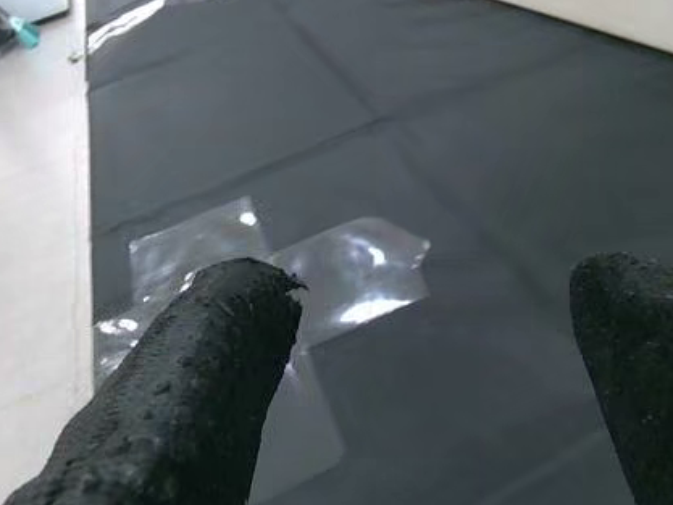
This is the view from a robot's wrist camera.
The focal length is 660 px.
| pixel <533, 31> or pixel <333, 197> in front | Pixel <333, 197>. |
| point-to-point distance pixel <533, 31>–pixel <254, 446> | 13.5 inches. |
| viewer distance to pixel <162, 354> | 2.8 inches. |
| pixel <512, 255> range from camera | 9.1 inches. |
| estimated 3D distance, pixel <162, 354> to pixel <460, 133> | 10.1 inches. |
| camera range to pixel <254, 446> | 3.4 inches. |
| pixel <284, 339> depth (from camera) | 4.0 inches. |
